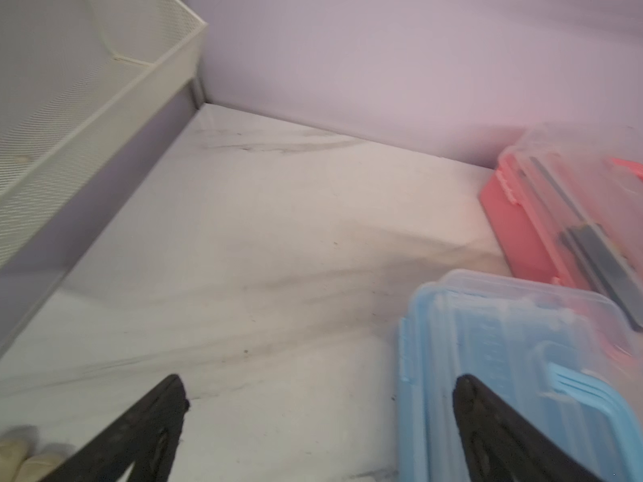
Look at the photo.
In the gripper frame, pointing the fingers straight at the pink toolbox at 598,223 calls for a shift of 293 mm right and 30 mm down.
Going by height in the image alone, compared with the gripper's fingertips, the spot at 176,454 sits lower.
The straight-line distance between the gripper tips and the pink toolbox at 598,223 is 357 mm.
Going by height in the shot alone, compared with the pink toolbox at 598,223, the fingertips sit lower.
